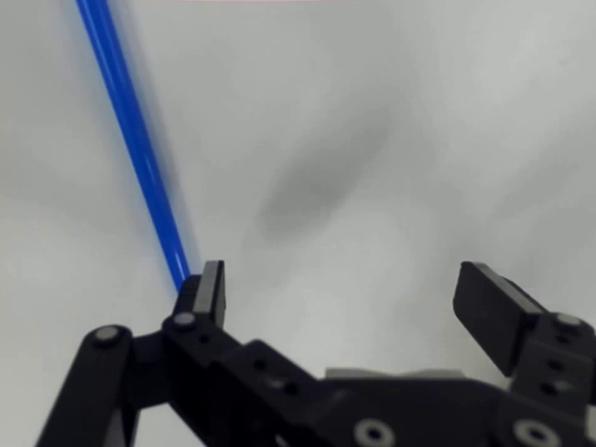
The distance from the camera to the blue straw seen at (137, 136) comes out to 139 mm.
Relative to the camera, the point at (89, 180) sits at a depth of 147 mm.
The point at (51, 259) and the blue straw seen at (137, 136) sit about 67 mm from each other.
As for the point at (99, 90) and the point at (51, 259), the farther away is the point at (51, 259).
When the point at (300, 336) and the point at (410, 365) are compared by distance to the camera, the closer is the point at (300, 336).
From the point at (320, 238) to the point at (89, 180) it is 98 mm.
